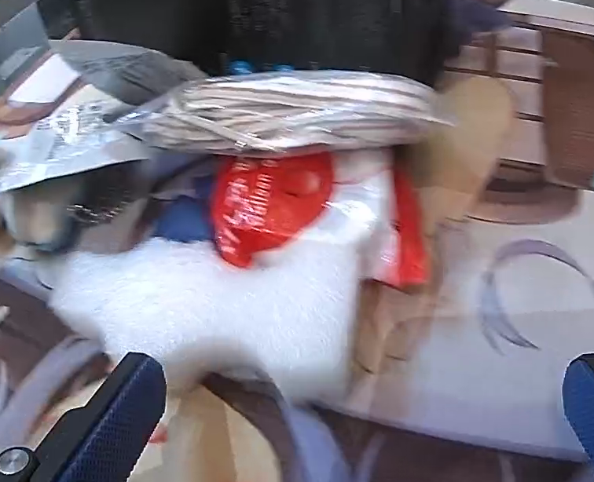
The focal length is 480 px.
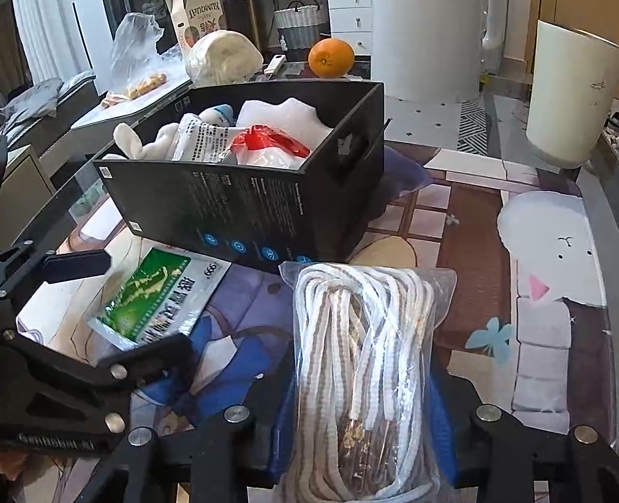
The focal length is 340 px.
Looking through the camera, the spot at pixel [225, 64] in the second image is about 0.460 m away.
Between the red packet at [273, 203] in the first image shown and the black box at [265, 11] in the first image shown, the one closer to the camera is the red packet.
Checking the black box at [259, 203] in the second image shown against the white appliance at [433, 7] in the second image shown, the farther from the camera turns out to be the white appliance.
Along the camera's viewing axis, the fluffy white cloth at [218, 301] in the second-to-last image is 0.133 m out.
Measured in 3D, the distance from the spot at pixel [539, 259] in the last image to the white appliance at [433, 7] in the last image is 0.286 m.
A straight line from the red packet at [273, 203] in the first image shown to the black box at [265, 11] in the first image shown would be 0.084 m long.
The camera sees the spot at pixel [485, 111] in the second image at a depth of 0.325 m.
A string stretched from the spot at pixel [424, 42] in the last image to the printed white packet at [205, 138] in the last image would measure 0.263 m.
